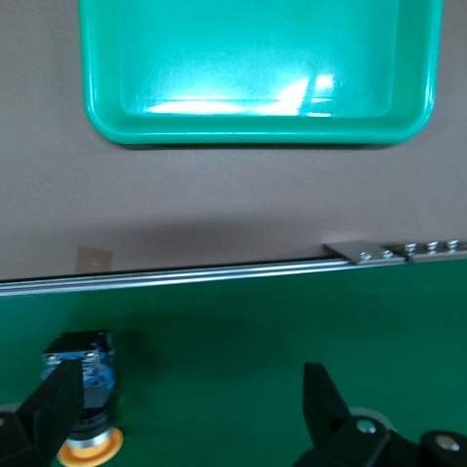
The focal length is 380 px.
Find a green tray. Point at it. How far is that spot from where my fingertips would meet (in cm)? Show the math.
Where the fingertips would meet: at (196, 372), depth ≈ 16.4 cm
Green tray: at (185, 70), depth ≈ 28.6 cm
Forward = object depth - fingertip depth = 28.6 - 16.4 = 12.2 cm
Right of the fingertips ≈ -1.7 cm
Down from the fingertips ≈ -18.5 cm
Total distance = √(forward² + right² + down²) = √(12.2² + (-1.7)² + (-18.5)²) = 22.2 cm
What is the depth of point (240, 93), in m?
0.290
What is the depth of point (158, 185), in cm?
30.1
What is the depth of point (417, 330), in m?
0.251
